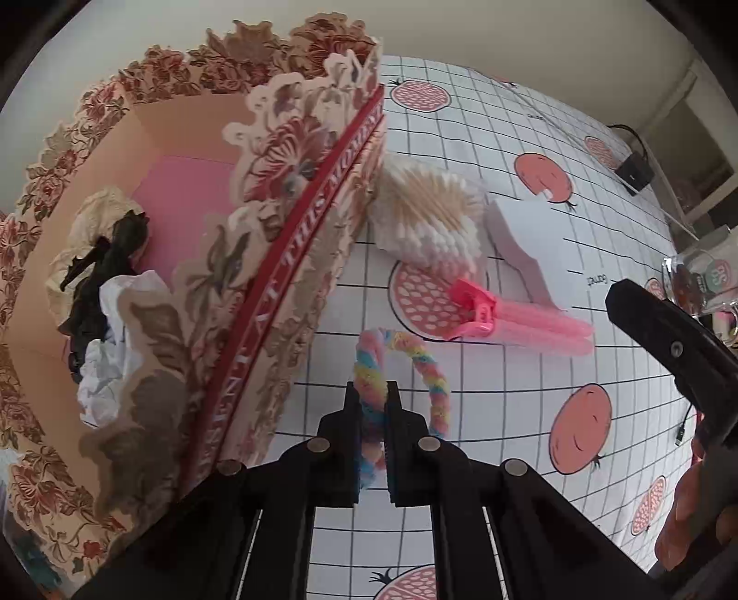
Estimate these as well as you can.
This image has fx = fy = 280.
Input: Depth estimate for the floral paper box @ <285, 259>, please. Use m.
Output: I'd say 0.080 meters.
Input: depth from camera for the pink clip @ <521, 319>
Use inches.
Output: Maybe 5.6 inches.
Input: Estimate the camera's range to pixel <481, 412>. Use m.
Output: I'd estimate 0.149 meters.
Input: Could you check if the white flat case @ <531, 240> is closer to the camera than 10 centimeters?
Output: No.
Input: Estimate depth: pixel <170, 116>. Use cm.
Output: 13.7 centimeters or so.
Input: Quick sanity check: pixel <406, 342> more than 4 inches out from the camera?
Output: Yes.
